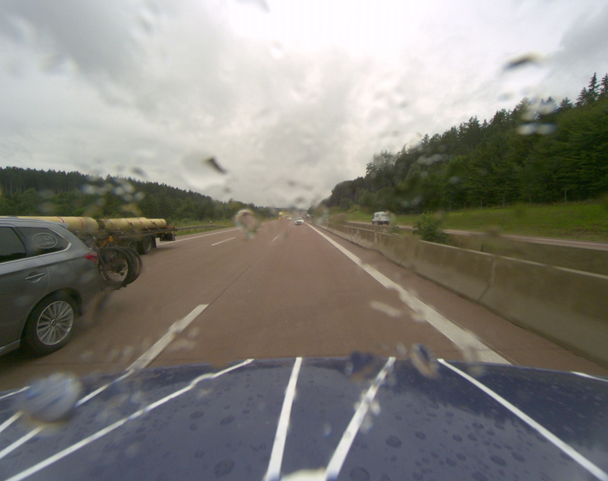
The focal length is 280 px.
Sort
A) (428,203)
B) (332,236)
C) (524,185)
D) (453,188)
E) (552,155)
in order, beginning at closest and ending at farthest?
(332,236), (552,155), (524,185), (453,188), (428,203)

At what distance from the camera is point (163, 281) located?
764 cm

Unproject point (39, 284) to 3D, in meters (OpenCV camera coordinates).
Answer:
(-3.08, 0.51, 3.21)

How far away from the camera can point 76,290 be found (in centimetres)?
368

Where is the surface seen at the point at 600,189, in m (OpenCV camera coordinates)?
(33.44, -5.82, 31.44)

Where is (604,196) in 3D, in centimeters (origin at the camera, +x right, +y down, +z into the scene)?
(3583, -532, 3329)

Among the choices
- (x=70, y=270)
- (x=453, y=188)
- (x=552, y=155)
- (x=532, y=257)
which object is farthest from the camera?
(x=453, y=188)

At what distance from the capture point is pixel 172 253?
45.9ft

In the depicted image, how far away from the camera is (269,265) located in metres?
9.51

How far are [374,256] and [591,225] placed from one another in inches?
1099

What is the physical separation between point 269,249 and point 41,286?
442 inches

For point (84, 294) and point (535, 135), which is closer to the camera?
point (84, 294)

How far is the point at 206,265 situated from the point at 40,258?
6.71m

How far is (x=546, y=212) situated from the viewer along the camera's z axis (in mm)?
32669

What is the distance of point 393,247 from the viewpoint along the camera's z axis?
9.23 m

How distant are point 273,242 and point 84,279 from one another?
13744mm

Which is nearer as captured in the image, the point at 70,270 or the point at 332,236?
the point at 70,270

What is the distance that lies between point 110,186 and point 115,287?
79899 mm

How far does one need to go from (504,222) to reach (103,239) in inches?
1692

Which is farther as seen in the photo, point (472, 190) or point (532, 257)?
point (472, 190)

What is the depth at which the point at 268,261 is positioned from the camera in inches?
412

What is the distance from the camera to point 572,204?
3265cm

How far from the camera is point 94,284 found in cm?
404
